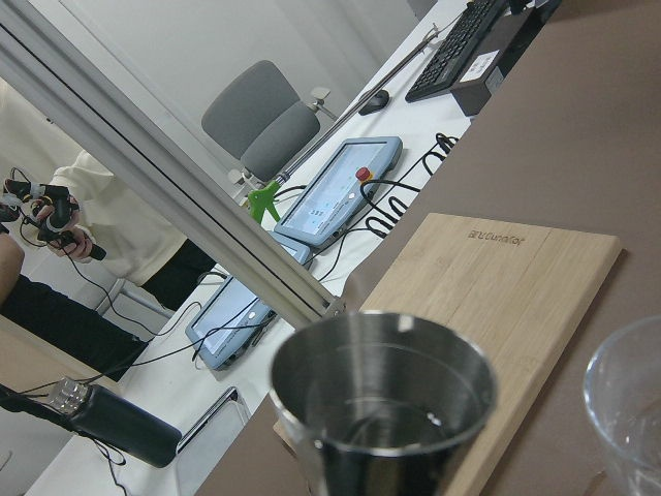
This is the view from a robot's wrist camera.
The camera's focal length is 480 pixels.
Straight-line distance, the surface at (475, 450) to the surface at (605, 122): 40.3 centimeters.
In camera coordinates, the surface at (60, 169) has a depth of 122.3 centimeters.
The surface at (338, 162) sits 112.8 centimeters from the camera.
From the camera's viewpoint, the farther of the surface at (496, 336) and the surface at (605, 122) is the surface at (605, 122).
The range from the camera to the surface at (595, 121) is 56.2 centimeters.
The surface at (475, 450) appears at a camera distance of 38.1 centimeters.
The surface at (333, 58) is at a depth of 266.9 centimeters.
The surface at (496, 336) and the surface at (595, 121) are 30.6 centimeters apart.
